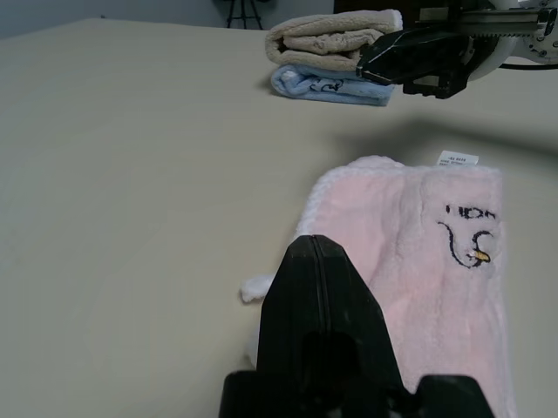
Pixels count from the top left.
**Depth to the point at (x=482, y=250), please.
Options: 179 mm | 94 mm | 49 mm**
179 mm

**Please tell me the depth of the point at (x=305, y=277) as seen from the camera.
Options: 89 mm | 50 mm**
89 mm

**how far behind the point at (x=177, y=362), depth-wise, is the point at (x=510, y=147)?
Options: 295 mm | 511 mm | 171 mm | 884 mm**
171 mm

**Camera-to-point at (x=331, y=328) range?
Options: 154 mm | 75 mm**
75 mm

**how far away is the point at (x=391, y=75) from the camera in this shot
Options: 215 mm | 100 mm**
215 mm

**Is the gap between the camera and the point at (x=525, y=326) smaller than 110 mm?
Options: Yes | No**
No

